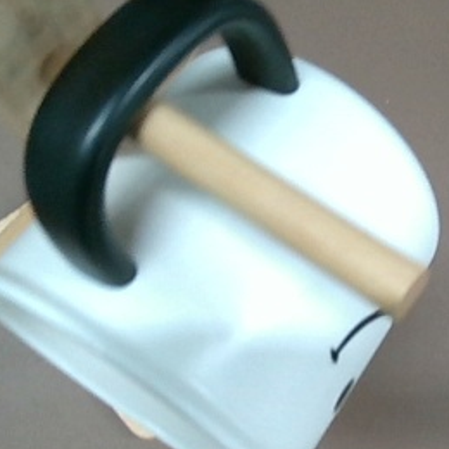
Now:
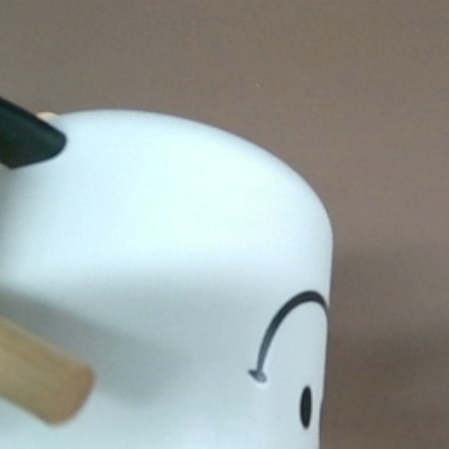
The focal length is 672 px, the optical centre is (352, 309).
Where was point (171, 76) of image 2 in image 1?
hidden
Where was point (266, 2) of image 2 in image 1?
[408, 24]
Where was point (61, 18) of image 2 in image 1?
hidden
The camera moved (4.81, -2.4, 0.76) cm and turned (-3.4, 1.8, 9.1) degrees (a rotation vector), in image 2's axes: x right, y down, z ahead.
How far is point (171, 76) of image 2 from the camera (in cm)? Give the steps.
Same point in image 1: hidden, so can't triangulate
Depth ≈ 43.4 cm
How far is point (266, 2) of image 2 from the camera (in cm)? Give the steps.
Same point in image 1: (408, 24)
Lens distortion: small
Without the rotation = (408, 24) rotated by (3.4, -1.8, -9.1) degrees = (338, -28)
Parallax in x = 338 - 266 = 72 px
Pixels from centre = 338 - 352 = -14 px
Depth = (focal length * move right - pixels from centre * move ahead) / parallax = (672 * 4.81 - (-14) * 0.76) / 72 = (3232.32 - (-10.64)) / 72 = 3242.96 / 72 = 45.0 cm
